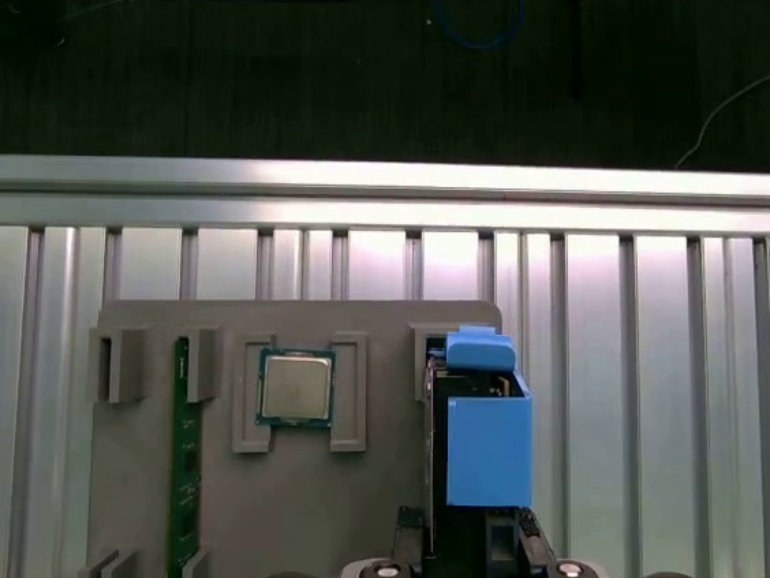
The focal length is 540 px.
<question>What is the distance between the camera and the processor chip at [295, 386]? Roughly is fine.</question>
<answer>10 inches</answer>
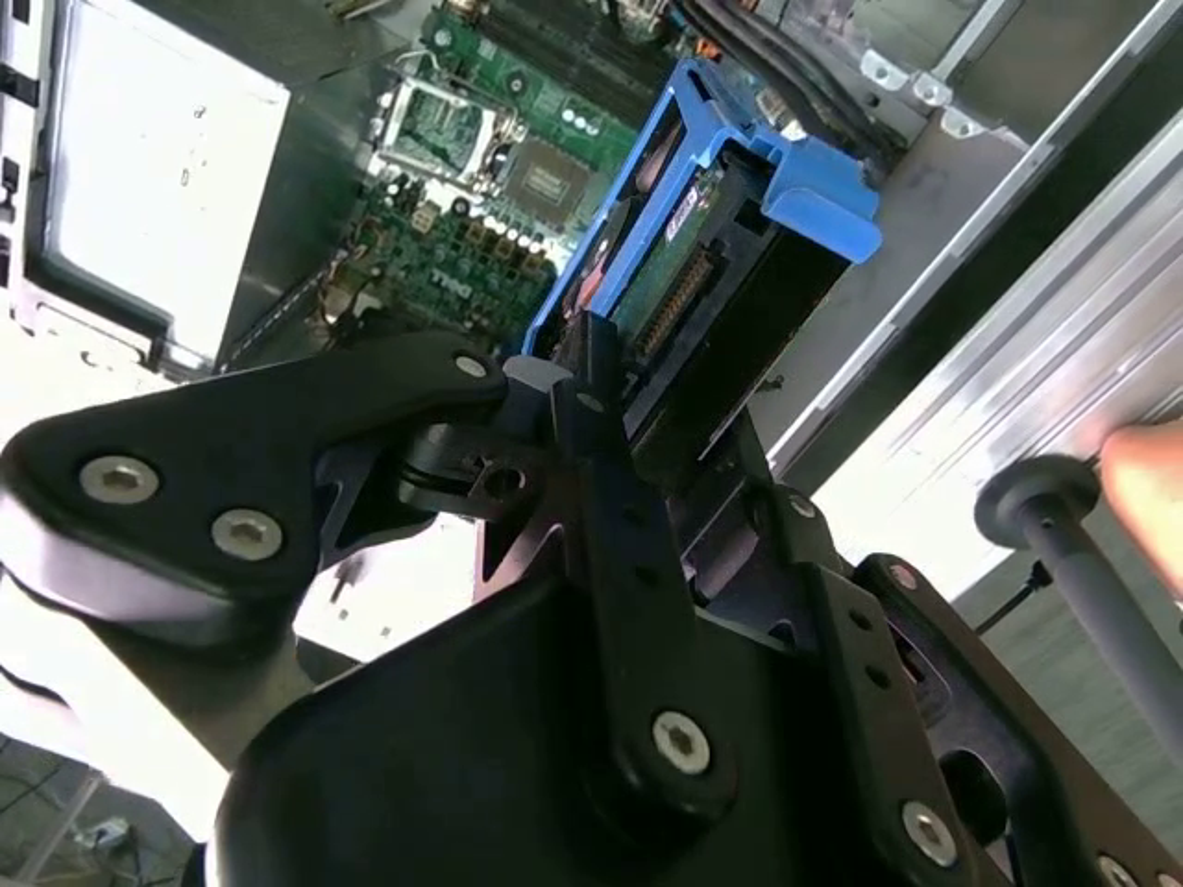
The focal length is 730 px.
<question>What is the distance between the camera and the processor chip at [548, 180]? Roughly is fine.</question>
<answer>16 inches</answer>
